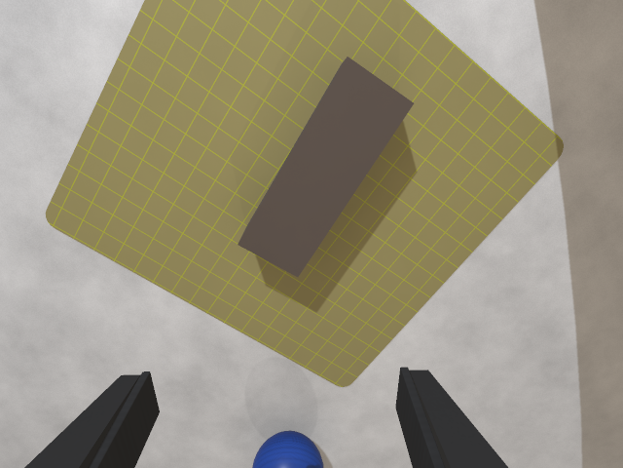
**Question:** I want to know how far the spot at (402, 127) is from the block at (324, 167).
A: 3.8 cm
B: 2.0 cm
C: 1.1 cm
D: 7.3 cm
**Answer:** D

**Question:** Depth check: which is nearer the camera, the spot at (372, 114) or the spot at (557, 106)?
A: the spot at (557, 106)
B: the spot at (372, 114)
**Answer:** B

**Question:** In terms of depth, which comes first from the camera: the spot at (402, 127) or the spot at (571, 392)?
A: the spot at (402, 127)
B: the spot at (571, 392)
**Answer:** A

